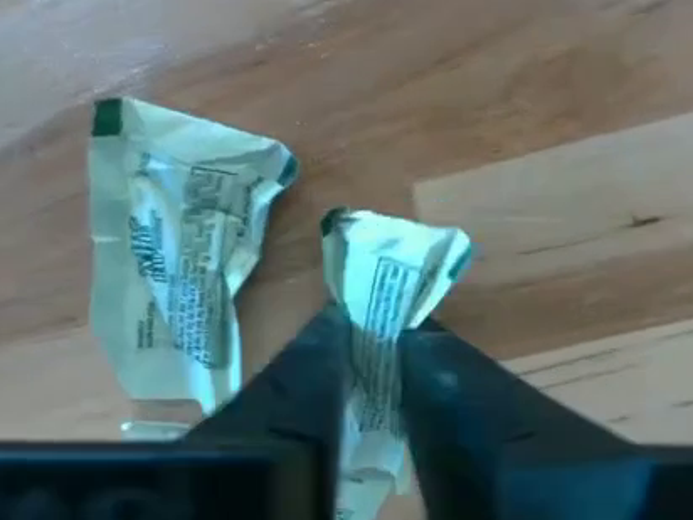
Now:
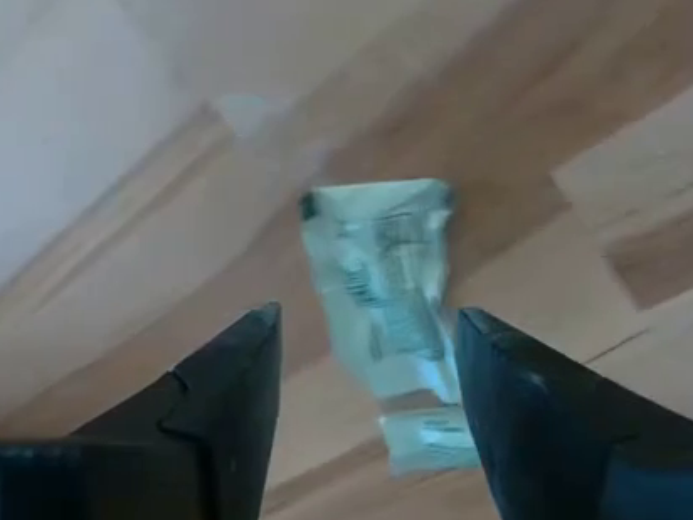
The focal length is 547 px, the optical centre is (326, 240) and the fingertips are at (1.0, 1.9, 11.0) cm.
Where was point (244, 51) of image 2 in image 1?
out of view
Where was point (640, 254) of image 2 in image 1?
[471, 309]
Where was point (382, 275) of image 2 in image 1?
[180, 241]
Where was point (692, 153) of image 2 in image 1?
[554, 215]
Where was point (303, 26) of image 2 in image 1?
out of view
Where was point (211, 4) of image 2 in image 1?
out of view
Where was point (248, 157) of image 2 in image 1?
[46, 25]
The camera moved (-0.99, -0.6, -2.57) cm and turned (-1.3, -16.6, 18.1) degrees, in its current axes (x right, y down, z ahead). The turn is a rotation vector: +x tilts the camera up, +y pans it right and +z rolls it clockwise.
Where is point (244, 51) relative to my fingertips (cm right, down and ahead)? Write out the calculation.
In image 1: out of view, so can't triangulate
Depth by eye ~ 10.8 cm
Right of the camera = (x - centre x) * depth / focal length = (244 - 326) * 10.8 / 547 = -1.6 cm
Down from the camera = (y - centre y) * depth / focal length = (51 - 240) * 10.8 / 547 = -3.7 cm
Offset = (right, down, depth) - fingertips = (-1.6, -3.7, 10.8) - (1.0, 1.9, 11.0) = (-2.6, -5.6, -0.2) cm
Between the fingers? no
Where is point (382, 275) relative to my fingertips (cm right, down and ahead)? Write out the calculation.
In image 1: (180, 241)
Lens distortion: small
Corrected for the turn = (180, 241) rotated by (1.3, 16.6, -18.1) degrees = (345, 248)
Parallax in x = 345 - 382 = -37 px
Pixels from centre = 345 - 326 = 19 px
Depth = (focal length * move right - pixels from centre * move ahead) / parallax = (547 * (-0.99) - 19 * (-2.57)) / (-37) = (-541.53 - (-48.83)) / (-37) = -492.7 / (-37) = 13.3 cm
Right of the camera = (x - centre x) * depth / focal length = (382 - 326) * 13.3 / 547 = 1.4 cm
Down from the camera = (y - centre y) * depth / focal length = (275 - 240) * 13.3 / 547 = 0.9 cm
Offset = (right, down, depth) - fingertips = (1.4, 0.9, 13.3) - (1.0, 1.9, 11.0) = (0.4, -1.0, 2.3) cm
Between the fingers? no
